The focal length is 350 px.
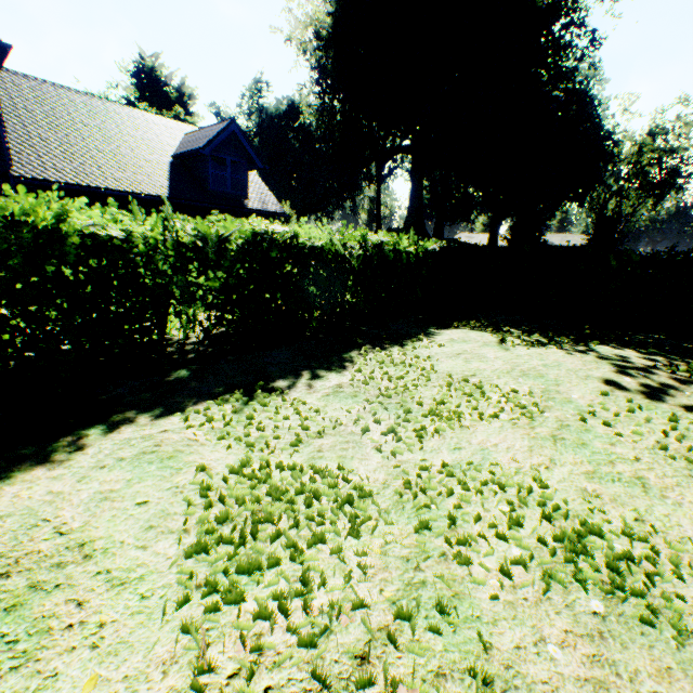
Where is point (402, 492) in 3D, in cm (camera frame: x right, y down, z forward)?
(50, 131, 312)

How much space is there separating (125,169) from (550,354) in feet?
51.9

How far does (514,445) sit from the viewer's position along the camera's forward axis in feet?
12.6

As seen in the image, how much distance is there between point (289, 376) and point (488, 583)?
380cm

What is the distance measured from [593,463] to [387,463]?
212cm

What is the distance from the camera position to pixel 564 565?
243 cm

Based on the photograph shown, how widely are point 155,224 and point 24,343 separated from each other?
233 cm

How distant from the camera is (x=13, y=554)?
2.13 meters

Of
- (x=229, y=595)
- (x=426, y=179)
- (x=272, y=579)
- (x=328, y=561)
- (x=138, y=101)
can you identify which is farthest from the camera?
(x=426, y=179)

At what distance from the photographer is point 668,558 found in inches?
101

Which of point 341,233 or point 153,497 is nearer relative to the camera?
point 153,497

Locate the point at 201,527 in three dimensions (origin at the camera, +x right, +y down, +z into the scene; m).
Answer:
(-0.96, 1.21, 2.31)

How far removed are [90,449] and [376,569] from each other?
9.17 feet

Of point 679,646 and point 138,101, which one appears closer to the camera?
point 679,646

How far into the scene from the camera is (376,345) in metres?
7.26

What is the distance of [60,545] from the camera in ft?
7.29

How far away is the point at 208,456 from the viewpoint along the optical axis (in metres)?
3.29

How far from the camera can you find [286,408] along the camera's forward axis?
444cm

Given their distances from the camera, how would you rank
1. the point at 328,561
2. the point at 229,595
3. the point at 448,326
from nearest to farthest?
the point at 229,595 < the point at 328,561 < the point at 448,326

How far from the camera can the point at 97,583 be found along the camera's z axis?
78.9 inches

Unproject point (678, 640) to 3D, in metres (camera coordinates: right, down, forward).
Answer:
(1.87, 1.65, 1.95)

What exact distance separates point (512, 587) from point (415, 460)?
1559mm
